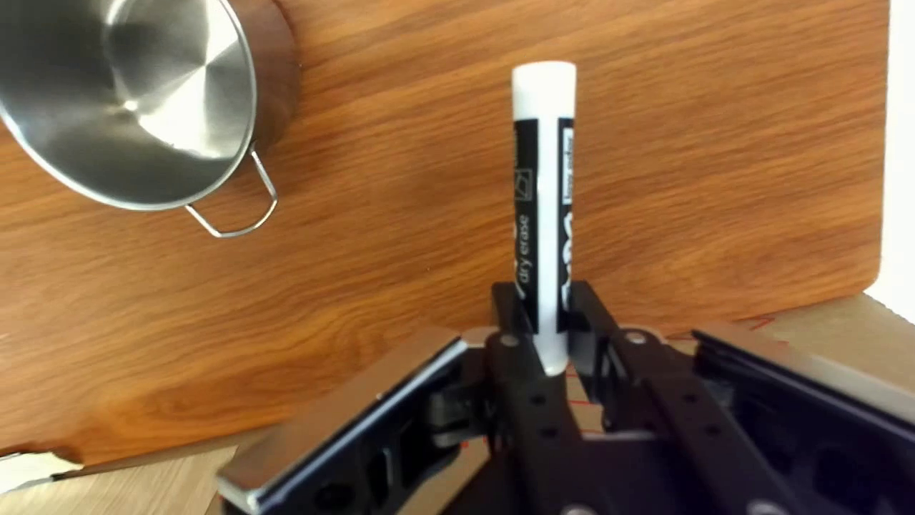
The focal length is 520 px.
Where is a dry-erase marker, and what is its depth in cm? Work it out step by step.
Pixel: (545, 210)
Edges: (516, 219), (572, 219)
Size in pixels = 572 - 516 = 56 px
Real size ~ 1.6 cm
Distance = focal length * real size / size in pixels = 520 * 1.6 / 56 = 14.9 cm
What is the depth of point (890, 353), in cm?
23.5
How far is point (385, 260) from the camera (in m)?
0.28
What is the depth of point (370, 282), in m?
0.28
